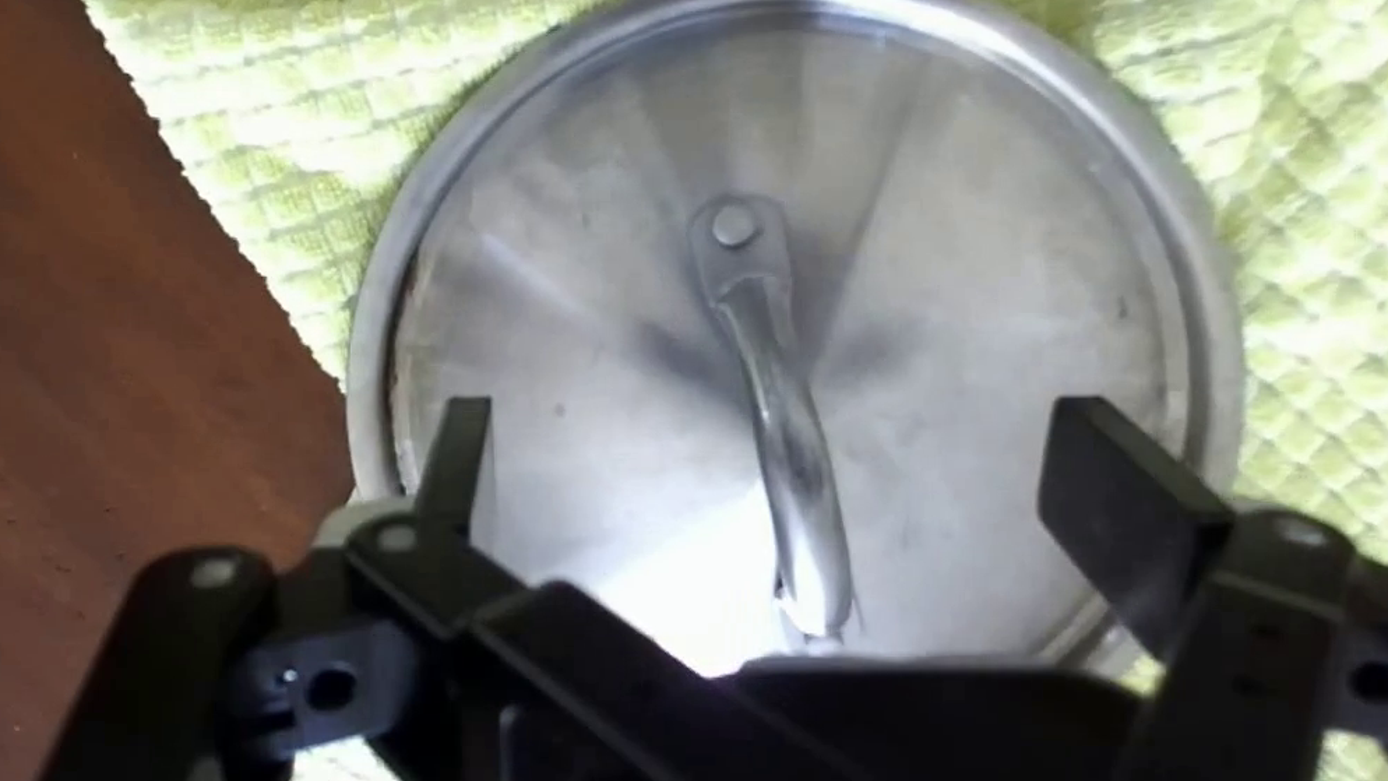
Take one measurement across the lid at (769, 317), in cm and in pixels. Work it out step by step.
True size ≈ 18.7 cm
Edge pixels: (354, 333), (1230, 301)
Size in the image = √((1230 - 354)² + (333 - 301)²) = 877 px
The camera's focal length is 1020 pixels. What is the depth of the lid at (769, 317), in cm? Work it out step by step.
Distance = focal length × true size / size in the image = 1020 × 18.7 / 877 = 21.7 cm
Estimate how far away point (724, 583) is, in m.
0.237
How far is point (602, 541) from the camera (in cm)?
23.8
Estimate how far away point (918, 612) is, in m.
0.233
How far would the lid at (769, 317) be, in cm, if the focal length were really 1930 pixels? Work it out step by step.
Distance = focal length × true size / size in the image = 1930 × 18.7 / 877 = 41.2 cm
